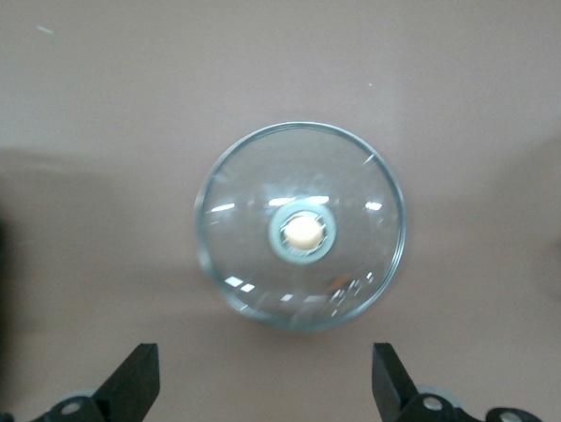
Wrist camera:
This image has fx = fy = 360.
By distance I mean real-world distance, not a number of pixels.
[request] How long would a straight line from the spot at pixel (x=553, y=3) to the spot at pixel (x=234, y=342) be?
[reply] 52.9 cm
[request] What's the range from the camera to the spot at pixel (x=445, y=169)?
[reply] 41.1 cm
[request] depth of the spot at pixel (x=204, y=356)
[reply] 42.7 cm
[request] Are the camera and the spot at pixel (x=349, y=164) more than 81 cm apart?
[reply] no
[request] Checking: how far is the spot at pixel (x=234, y=342) from my camera right now?
[reply] 42.5 cm
[request] The spot at pixel (x=369, y=267) and the spot at pixel (x=204, y=356): distance?
[reply] 22.0 cm
